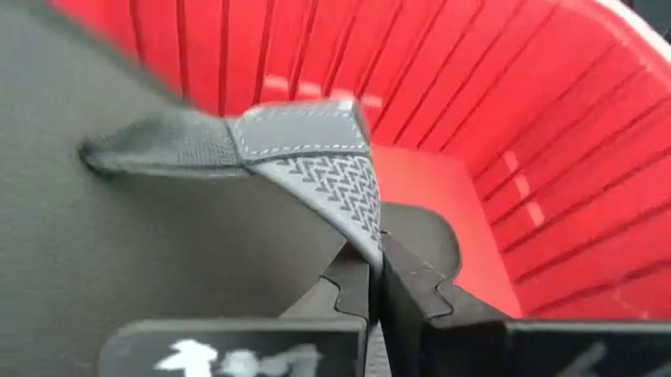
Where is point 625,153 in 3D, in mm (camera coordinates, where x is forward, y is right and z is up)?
(239, 205, 27)

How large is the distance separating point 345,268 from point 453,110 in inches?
12.35

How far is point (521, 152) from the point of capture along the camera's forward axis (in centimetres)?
32.7

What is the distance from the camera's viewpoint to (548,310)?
27.7 centimetres

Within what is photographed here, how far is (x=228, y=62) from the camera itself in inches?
11.21

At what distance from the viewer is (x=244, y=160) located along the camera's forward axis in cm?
9.3

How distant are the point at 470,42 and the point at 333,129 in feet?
0.82

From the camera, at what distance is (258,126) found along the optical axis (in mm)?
97

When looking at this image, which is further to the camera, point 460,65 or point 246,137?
point 460,65

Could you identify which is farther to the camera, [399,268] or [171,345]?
[399,268]

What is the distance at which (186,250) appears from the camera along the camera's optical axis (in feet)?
0.44

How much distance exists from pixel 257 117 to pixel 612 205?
26.7 cm

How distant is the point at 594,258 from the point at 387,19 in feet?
0.79

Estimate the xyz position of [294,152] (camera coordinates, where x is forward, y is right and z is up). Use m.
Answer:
(0.094, -0.012, 0.011)

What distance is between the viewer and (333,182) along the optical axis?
92 mm

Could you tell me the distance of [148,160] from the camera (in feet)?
0.36

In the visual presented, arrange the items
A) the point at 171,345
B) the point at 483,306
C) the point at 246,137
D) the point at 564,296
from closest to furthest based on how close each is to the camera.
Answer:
the point at 171,345 → the point at 483,306 → the point at 246,137 → the point at 564,296
